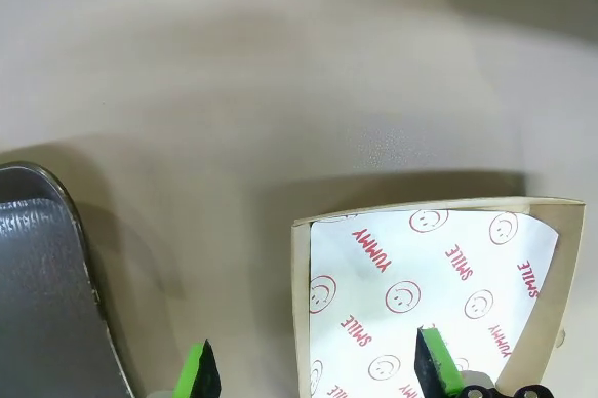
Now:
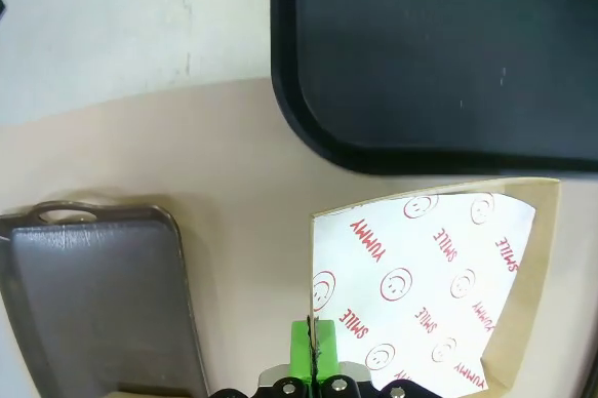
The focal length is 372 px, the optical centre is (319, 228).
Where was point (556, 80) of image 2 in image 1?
out of view
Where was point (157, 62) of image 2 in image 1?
out of view
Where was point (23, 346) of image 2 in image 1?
out of view
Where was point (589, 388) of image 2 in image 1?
out of view
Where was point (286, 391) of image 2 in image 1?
on the gripper
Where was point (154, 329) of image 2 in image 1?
[74, 397]
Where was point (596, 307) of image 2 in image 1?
out of view
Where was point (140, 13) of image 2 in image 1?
out of view
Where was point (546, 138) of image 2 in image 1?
out of view
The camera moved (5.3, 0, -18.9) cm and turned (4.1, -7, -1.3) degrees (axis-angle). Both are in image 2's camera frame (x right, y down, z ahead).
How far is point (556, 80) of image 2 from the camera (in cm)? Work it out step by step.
Match in image 1: out of view, so can't triangulate
Depth ≈ 30.2 cm
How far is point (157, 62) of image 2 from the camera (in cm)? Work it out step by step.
Match in image 1: out of view, so can't triangulate
Depth ≈ 31.0 cm
